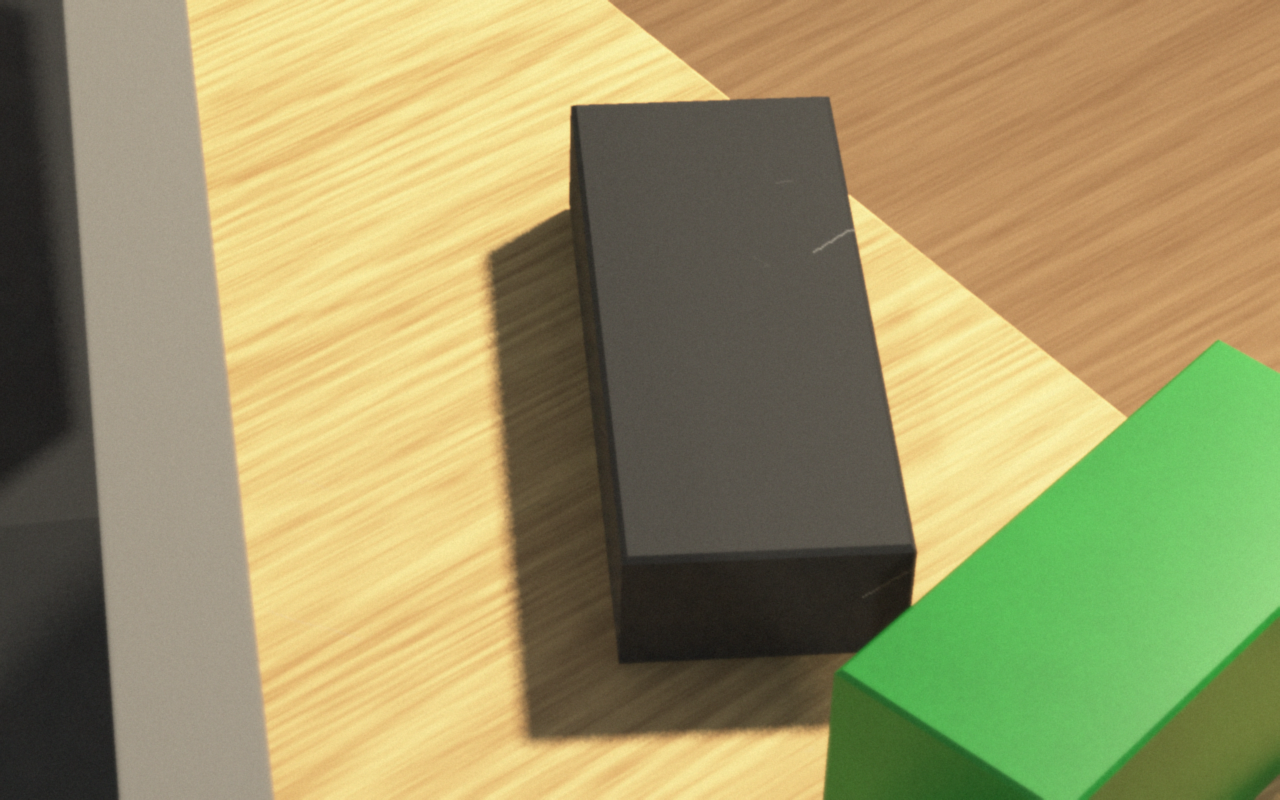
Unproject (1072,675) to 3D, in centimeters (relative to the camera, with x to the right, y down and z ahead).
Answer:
(5.1, 3.2, 43.5)

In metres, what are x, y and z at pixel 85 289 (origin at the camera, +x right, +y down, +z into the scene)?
(-0.054, -0.011, 0.358)

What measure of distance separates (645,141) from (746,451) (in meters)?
0.07

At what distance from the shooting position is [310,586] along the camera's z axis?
495mm

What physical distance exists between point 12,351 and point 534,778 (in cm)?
8.7

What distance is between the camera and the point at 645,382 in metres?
0.50

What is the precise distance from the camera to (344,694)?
481mm

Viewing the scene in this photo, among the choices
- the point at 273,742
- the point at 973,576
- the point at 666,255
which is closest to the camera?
the point at 973,576

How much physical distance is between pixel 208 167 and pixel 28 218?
0.320 ft

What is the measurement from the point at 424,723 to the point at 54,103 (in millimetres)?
94

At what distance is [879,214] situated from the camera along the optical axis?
6.080 feet

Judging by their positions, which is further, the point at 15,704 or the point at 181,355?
the point at 15,704

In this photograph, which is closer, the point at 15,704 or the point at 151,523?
the point at 151,523

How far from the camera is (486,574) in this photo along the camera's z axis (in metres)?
0.50

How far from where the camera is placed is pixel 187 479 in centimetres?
33.9

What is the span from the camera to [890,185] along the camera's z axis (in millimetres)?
1870

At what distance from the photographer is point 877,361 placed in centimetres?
50.0

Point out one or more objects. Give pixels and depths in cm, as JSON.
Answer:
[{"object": "box", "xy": [734, 383], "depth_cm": 49.6}]
